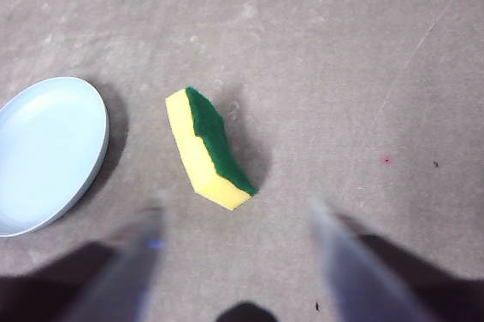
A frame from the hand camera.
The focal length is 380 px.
The horizontal offset in the image from the tool tip to the yellow sponge seen at (206,147) is 1 in to the left.
The estimated depth of the yellow sponge seen at (206,147) from the camera is 13 in.
